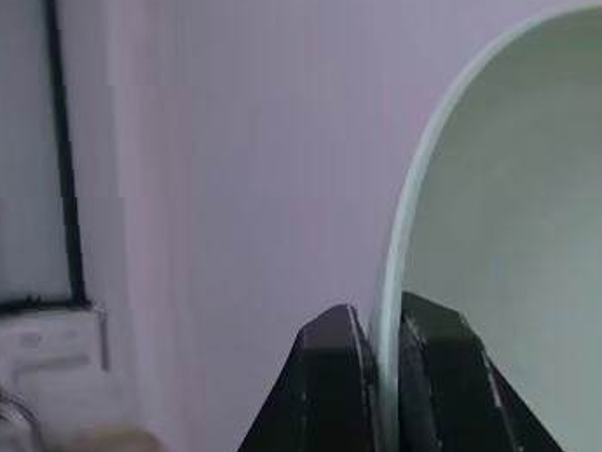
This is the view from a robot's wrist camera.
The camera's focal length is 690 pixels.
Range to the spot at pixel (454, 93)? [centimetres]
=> The camera is 10.6 cm from the spot at pixel (454, 93).
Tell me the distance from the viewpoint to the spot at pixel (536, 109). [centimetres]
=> It's roughly 13.2 cm from the lens.
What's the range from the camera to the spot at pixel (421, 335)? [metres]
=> About 0.075 m from the camera.
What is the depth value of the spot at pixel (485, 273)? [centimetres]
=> That's 12.2 cm.
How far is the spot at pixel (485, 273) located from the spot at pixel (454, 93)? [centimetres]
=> Somewhere around 3.4 cm.
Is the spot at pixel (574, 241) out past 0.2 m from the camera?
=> no
